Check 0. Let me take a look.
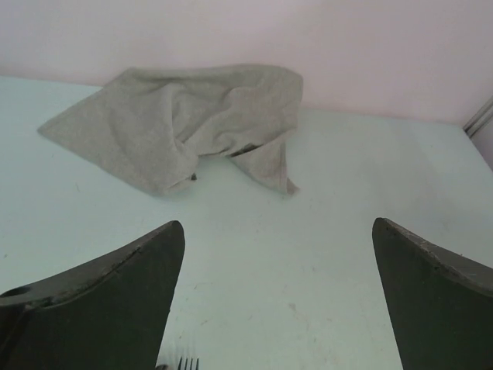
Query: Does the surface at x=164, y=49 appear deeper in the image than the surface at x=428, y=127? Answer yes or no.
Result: no
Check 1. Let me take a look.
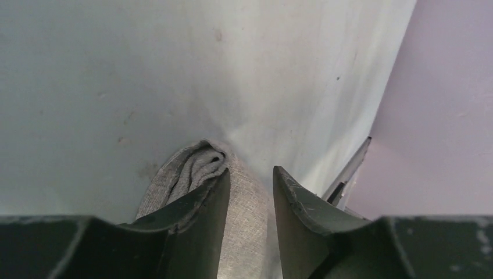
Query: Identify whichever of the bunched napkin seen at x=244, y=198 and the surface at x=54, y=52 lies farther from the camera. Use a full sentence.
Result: Of the bunched napkin seen at x=244, y=198 and the surface at x=54, y=52, the more remote from the camera is the bunched napkin seen at x=244, y=198.
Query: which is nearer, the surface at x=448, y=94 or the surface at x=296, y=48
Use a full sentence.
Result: Looking at the surface at x=448, y=94 and the surface at x=296, y=48, what sits nearer the lens is the surface at x=296, y=48.
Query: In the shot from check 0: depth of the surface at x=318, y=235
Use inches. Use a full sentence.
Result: The surface at x=318, y=235 has a depth from the camera of 21.6 inches.
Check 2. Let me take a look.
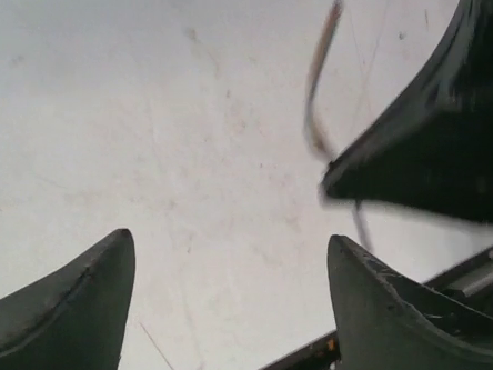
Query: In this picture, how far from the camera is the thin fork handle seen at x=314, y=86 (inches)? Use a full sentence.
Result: The thin fork handle seen at x=314, y=86 is at a depth of 16.6 inches.
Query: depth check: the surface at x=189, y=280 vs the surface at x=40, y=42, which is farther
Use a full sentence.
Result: Between the surface at x=189, y=280 and the surface at x=40, y=42, the more distant from the lens is the surface at x=189, y=280.
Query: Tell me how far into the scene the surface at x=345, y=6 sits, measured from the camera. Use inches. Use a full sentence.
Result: Looking through the camera, the surface at x=345, y=6 is about 17.4 inches away.
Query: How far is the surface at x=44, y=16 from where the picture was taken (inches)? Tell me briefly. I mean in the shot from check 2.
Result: The depth of the surface at x=44, y=16 is 11.8 inches.
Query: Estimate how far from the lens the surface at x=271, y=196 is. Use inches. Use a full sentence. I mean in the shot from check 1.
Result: The distance between the camera and the surface at x=271, y=196 comes out to 9.5 inches.
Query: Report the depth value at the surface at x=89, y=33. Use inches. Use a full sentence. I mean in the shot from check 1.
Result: Judging by eye, the surface at x=89, y=33 is 3.0 inches from the camera.
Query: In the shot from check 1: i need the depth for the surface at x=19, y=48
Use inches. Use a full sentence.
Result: Relative to the camera, the surface at x=19, y=48 sits at a depth of 2.5 inches.
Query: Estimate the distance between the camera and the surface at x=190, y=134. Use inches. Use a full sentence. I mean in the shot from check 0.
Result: The distance between the camera and the surface at x=190, y=134 comes out to 23.1 inches.
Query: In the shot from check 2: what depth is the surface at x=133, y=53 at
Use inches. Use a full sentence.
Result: From where the picture was taken, the surface at x=133, y=53 is about 13.0 inches away.
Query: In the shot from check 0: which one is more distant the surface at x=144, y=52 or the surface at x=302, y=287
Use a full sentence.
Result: Checking the surface at x=144, y=52 against the surface at x=302, y=287, the farther from the camera turns out to be the surface at x=144, y=52.
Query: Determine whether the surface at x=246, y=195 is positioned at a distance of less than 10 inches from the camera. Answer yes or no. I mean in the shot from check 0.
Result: no
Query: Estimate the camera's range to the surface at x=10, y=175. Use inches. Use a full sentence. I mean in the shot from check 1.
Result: The surface at x=10, y=175 appears at a camera distance of 2.9 inches.
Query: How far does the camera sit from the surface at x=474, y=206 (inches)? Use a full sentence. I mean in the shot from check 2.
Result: The estimated depth of the surface at x=474, y=206 from the camera is 7.5 inches.
